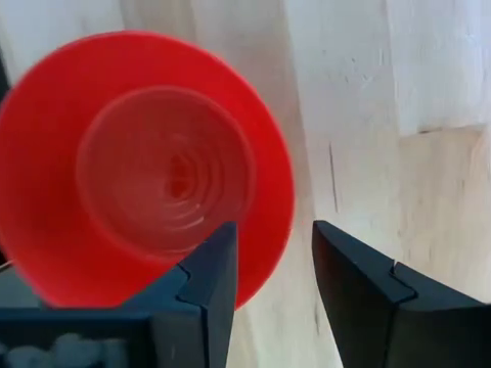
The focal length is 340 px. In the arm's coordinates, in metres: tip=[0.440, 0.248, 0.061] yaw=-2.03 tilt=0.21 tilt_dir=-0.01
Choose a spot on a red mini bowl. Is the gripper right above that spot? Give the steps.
Red mini bowl: at (137, 156)
Where the gripper would land: (283, 219)
Error right in the image ~ -0.072 m
Error up in the image ~ 0.021 m
Image right, in the arm's axes = (cos(yaw), sin(yaw)) = (cos(-2.03), sin(-2.03)) = (-0.443, -0.896)
Image up, in the arm's axes = (-sin(yaw), cos(yaw)) = (0.896, -0.443)
Move = error right * image right + error up * image up = -0.072 * (-0.443, -0.896) + 0.021 * (0.896, -0.443) = (0.051, 0.055) m
New position = tip + move = (0.440, 0.248) + (0.051, 0.055) = (0.491, 0.303) m
Distance to move = sqrt(0.051**2 + 0.055**2) = 0.075 m
Lined up (within 0.02 m)? 0.075 >= 0.02, so no
